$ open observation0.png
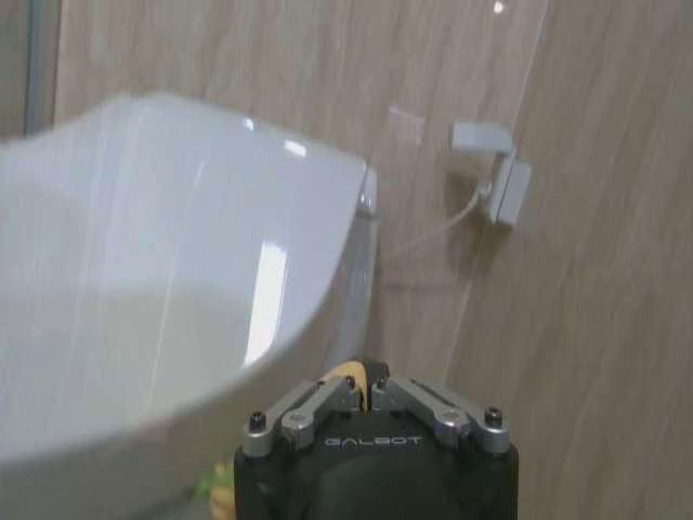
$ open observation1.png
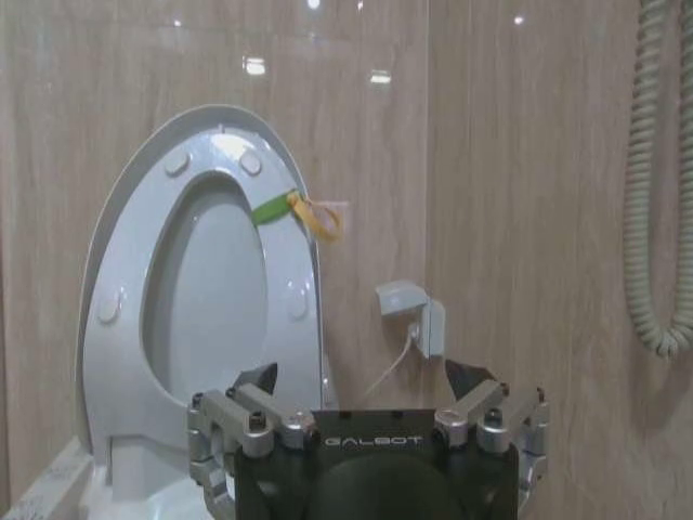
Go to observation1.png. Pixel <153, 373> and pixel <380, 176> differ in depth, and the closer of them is pixel <153, 373>.
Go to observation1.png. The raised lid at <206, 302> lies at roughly 624 millimeters from the camera.
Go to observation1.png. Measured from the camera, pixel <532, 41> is 511 millimeters away.
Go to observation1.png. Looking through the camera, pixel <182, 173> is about 603 millimeters away.
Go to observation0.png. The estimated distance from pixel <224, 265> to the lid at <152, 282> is 61 millimeters.
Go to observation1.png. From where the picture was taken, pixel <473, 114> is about 685 millimeters away.
